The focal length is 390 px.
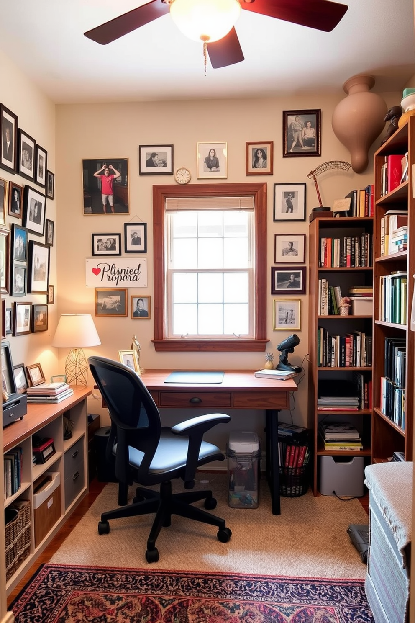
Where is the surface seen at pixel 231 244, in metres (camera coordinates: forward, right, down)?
(3.07, 0.19, -0.53)

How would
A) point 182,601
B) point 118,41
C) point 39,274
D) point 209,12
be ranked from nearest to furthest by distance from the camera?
point 209,12
point 182,601
point 118,41
point 39,274

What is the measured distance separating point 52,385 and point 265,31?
2439 mm

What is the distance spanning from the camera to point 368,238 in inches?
103

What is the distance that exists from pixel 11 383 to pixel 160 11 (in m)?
1.97

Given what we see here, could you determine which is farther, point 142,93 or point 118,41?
point 142,93

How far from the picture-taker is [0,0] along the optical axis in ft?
6.44

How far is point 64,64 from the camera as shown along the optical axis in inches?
98.9

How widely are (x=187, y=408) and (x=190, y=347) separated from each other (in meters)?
0.46

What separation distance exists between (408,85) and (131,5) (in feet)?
6.33

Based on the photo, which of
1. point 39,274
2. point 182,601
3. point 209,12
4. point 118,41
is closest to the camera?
point 209,12

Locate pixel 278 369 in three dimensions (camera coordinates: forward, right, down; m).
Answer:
(2.79, 0.52, 0.42)

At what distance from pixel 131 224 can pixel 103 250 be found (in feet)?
0.99

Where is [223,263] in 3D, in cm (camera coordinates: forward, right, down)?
(309, 13, -38)

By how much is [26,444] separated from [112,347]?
1.24 m

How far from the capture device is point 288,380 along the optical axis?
2.54 metres

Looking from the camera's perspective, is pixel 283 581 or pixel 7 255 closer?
pixel 283 581

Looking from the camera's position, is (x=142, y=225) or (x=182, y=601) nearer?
(x=182, y=601)

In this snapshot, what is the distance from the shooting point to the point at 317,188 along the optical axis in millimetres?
2867

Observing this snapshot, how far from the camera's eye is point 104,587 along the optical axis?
1776mm

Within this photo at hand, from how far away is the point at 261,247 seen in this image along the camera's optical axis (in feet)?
9.68

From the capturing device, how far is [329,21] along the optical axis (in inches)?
60.7

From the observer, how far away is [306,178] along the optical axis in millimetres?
2926
